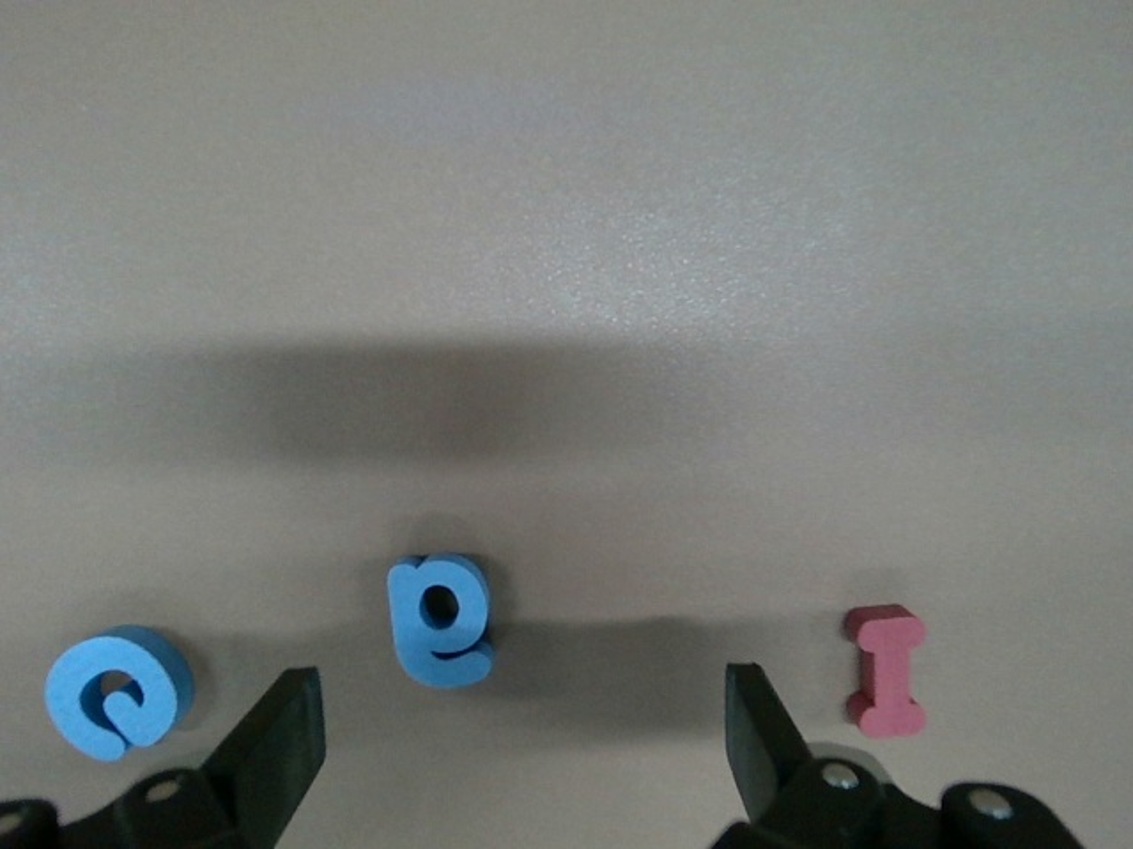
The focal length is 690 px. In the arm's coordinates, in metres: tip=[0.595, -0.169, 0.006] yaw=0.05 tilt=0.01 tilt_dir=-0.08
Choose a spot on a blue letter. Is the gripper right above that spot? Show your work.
Blue letter: at (438, 593)
Going straight down, the gripper lands at: (527, 654)
Gap right in the image ~ -0.022 m
Gap up in the image ~ 0.018 m
Image right, in the arm's axes = (cos(yaw), sin(yaw)) = (cos(0.05), sin(0.05)) = (0.999, 0.050)
Image up, in the arm's axes = (-sin(yaw), cos(yaw)) = (-0.050, 0.999)
Move = gap right * image right + gap up * image up = -0.022 * (0.999, 0.050) + 0.018 * (-0.050, 0.999) = (-0.023, 0.017) m
Goal = tip + move = (0.595, -0.169) + (-0.023, 0.017) = (0.572, -0.152) m
Length of the move = sqrt((-0.023)**2 + 0.017**2) = 0.029 m
Lined up (within 0.02 m)? 0.029 >= 0.02, so no
